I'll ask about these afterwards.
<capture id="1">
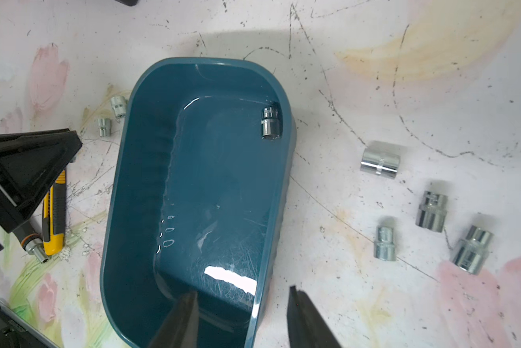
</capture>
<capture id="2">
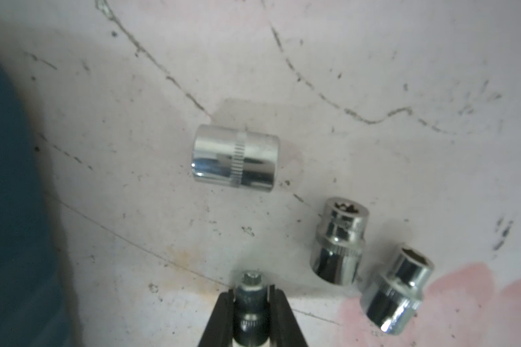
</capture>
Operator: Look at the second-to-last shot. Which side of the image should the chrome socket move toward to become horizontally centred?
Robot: Left
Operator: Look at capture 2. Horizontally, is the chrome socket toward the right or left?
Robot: Right
